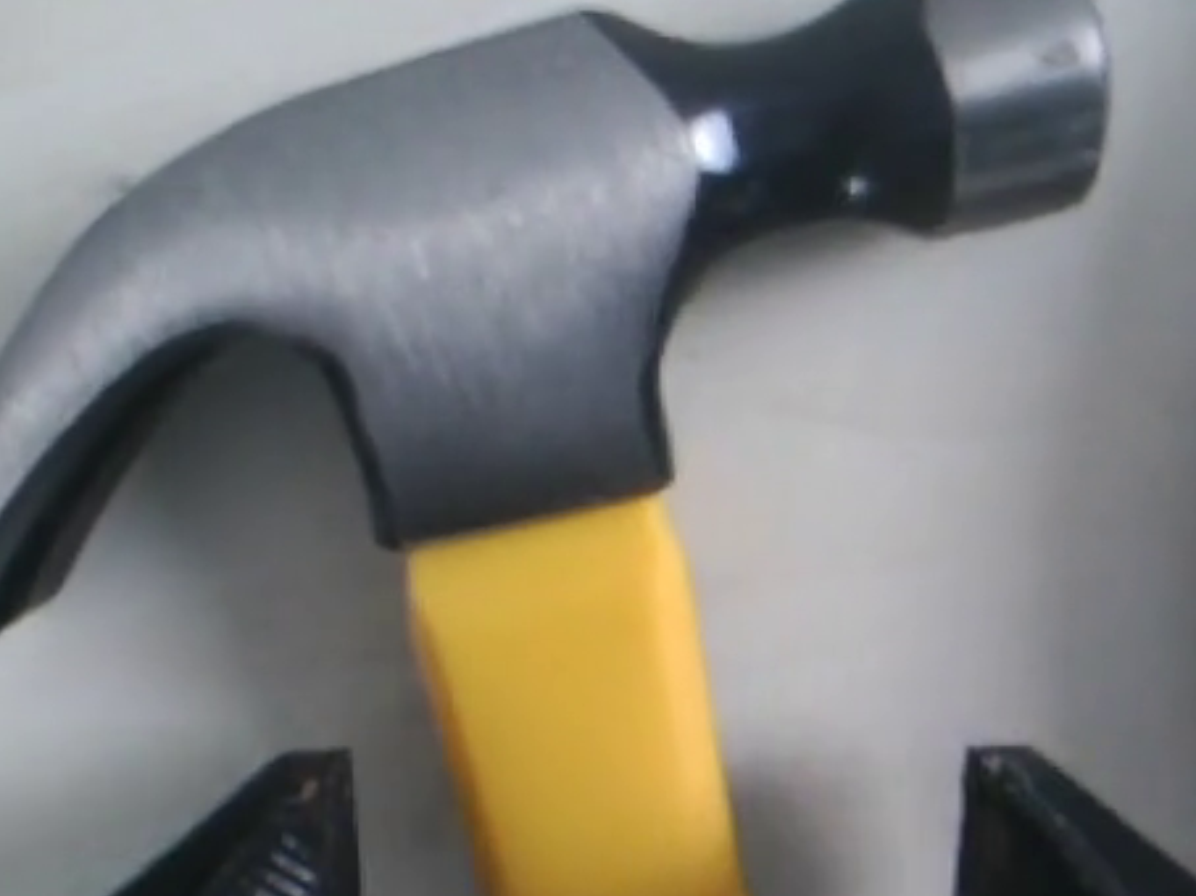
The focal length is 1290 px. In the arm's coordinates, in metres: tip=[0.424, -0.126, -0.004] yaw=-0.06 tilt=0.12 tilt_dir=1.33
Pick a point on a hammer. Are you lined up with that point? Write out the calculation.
Hammer: pixel (501, 293)
Where the gripper would land: (666, 843)
Error right in the picture: about -0.013 m
Error up in the picture: about 0.050 m
Picture right, in the arm's axes = (cos(yaw), sin(yaw)) = (cos(-0.06), sin(-0.06)) = (0.998, -0.060)
Picture up, in the arm's axes = (-sin(yaw), cos(yaw)) = (0.060, 0.998)
Move = error right * picture right + error up * picture up = -0.013 * (0.998, -0.060) + 0.050 * (0.060, 0.998) = (-0.010, 0.051) m
Target = tip + move = (0.424, -0.126) + (-0.010, 0.051) = (0.414, -0.075) m
Distance to move = sqrt((-0.010)^2 + 0.051^2) = 0.052 m
Lined up (within 0.02 m)? 0.052 >= 0.02, so no
